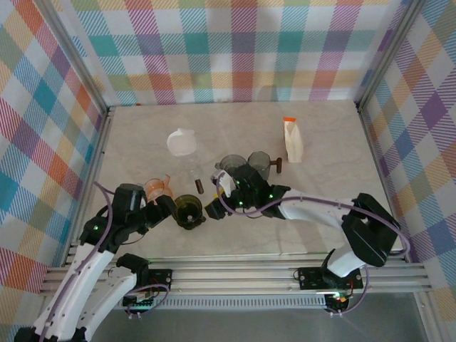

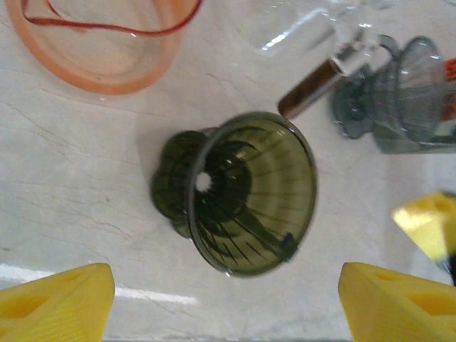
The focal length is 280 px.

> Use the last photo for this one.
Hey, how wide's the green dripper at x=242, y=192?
122 millimeters
